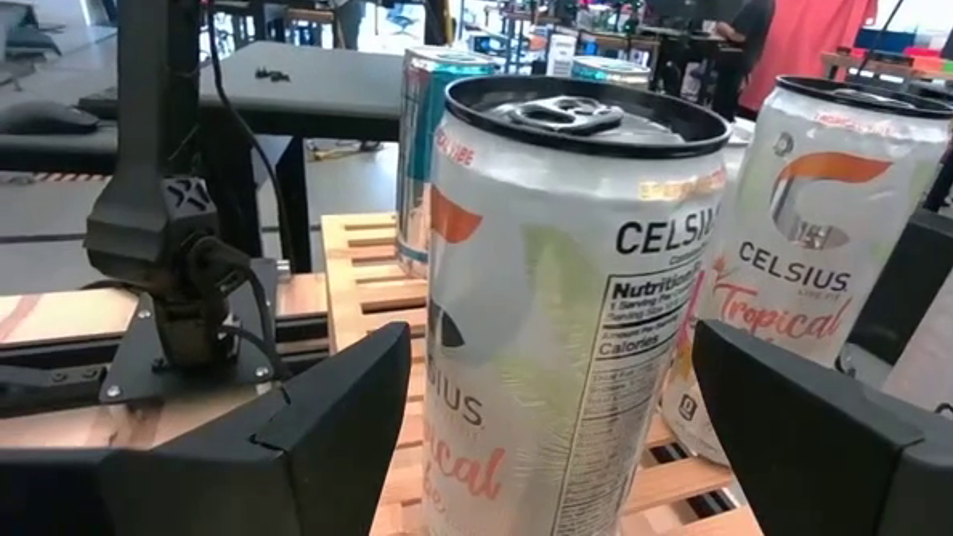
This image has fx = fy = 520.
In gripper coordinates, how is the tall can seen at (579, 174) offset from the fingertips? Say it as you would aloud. zero centimetres to the right, then four centimetres up, then two centimetres back
